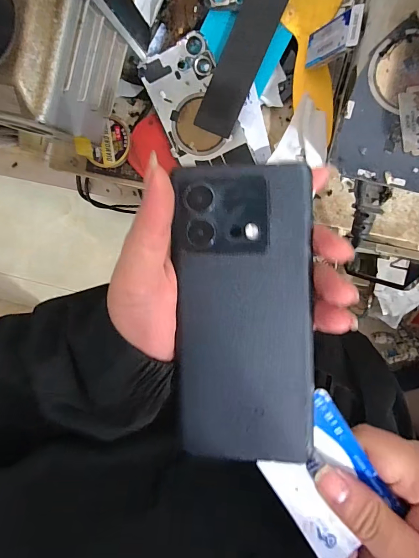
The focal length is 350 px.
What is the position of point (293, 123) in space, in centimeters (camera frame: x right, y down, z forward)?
(6.8, -12.7, 26.7)

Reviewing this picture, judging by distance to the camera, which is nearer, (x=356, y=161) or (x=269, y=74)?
(x=356, y=161)

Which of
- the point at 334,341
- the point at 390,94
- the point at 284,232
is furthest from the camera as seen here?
the point at 334,341

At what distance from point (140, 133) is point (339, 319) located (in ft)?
0.78

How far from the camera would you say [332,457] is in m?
0.21

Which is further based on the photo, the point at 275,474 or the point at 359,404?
the point at 359,404

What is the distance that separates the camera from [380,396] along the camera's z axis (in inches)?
12.54

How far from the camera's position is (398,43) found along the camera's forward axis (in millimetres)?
196

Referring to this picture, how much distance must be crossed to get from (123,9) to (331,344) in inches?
13.61

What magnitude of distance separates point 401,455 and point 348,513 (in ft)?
0.13

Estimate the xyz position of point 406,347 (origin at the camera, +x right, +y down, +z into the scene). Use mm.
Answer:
(591, 196, 1073)

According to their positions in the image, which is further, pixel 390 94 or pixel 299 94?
pixel 299 94

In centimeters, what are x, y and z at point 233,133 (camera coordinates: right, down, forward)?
(2.1, -12.7, 28.7)

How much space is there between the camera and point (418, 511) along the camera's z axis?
0.642 ft

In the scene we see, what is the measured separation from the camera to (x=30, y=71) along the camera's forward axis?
7.21 inches

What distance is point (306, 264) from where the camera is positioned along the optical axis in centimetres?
18.5

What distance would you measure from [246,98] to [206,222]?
0.15 metres

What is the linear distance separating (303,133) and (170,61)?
13.3 cm

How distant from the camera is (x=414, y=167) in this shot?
20.5 cm

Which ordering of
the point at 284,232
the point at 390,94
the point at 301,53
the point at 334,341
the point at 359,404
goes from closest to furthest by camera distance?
the point at 284,232, the point at 390,94, the point at 301,53, the point at 359,404, the point at 334,341

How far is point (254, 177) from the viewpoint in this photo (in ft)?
0.58

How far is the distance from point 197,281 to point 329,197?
165 mm

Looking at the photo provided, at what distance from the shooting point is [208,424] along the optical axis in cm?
21.2
